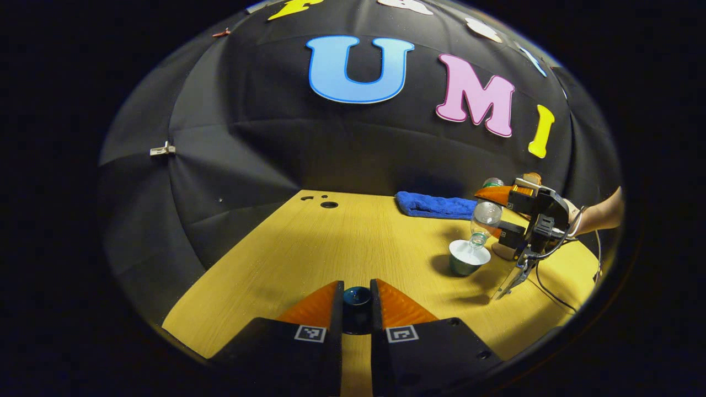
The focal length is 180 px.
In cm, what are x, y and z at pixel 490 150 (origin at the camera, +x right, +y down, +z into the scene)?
(50.2, -21.9, 47.8)

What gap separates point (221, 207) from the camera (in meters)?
0.52

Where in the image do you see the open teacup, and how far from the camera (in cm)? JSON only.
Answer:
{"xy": [468, 259], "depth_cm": 23.4}

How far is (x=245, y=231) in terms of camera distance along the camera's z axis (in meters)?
0.60

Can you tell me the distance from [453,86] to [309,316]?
670mm

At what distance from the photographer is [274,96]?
0.42m

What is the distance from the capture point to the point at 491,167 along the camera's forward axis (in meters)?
0.51

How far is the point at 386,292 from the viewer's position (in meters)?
0.12

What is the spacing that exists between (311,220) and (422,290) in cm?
31.3

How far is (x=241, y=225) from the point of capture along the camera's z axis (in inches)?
22.85

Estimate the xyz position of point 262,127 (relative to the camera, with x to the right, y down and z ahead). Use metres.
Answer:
(-0.305, -0.290, 0.484)

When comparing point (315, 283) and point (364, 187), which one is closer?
point (315, 283)

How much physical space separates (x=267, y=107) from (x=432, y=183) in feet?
2.09

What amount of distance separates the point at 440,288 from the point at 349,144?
494 millimetres

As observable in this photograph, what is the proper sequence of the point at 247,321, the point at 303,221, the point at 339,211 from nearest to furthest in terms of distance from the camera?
the point at 247,321 < the point at 303,221 < the point at 339,211

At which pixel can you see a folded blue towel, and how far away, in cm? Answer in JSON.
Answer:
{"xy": [436, 205], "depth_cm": 53.2}

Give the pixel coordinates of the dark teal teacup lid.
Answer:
(357,298)

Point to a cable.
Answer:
(552, 295)

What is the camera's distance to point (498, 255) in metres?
0.28

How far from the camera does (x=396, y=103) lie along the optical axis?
0.44 m

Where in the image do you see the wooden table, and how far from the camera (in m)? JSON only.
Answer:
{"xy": [342, 242], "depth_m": 0.346}

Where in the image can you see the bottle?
[481,221]

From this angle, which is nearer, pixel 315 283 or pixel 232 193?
pixel 315 283
